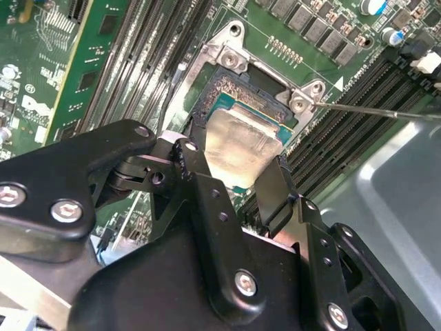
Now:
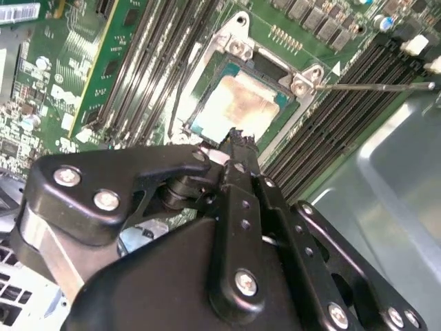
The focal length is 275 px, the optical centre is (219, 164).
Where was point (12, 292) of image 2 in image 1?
out of view
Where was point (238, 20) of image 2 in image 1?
[232, 29]
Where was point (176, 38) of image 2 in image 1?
[162, 47]
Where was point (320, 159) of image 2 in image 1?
[318, 178]
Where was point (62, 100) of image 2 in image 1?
[35, 112]
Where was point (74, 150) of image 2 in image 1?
hidden
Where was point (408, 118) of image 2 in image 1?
[413, 138]
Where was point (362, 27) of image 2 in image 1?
[369, 39]
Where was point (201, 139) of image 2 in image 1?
hidden
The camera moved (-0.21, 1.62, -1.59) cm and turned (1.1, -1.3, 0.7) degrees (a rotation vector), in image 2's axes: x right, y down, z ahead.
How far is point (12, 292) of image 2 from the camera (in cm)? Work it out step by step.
Match in image 1: out of view, so can't triangulate
Estimated depth ≈ 21.7 cm
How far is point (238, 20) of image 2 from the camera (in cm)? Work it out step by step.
Match in image 1: (232, 29)
Lens distortion: small
Corrected for the turn = (232, 29) rotated by (-1.1, 1.3, -0.7) degrees = (237, 35)
Shift in y = 35 - 20 = 15 px
Pixels from centre = 35 - 164 = -129 px
Depth = (focal length × move down - pixels from centre × move ahead) / shift = (275 × 1.62 - (-129) × (-1.59)) / 15 = (445.5 - 205.11) / 15 = 240.39 / 15 = 16.0 cm
